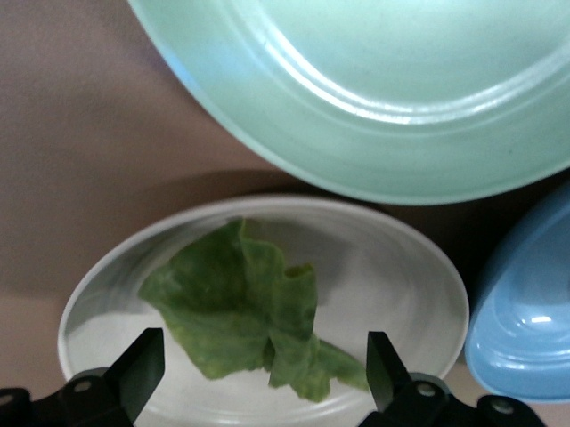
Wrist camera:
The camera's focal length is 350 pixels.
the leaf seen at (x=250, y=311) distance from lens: 16 cm.
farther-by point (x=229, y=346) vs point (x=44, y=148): 4 cm.
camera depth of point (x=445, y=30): 11 cm.
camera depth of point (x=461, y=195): 13 cm.
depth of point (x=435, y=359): 20 cm.
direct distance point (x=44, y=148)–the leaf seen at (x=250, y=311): 11 cm.
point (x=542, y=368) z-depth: 23 cm.
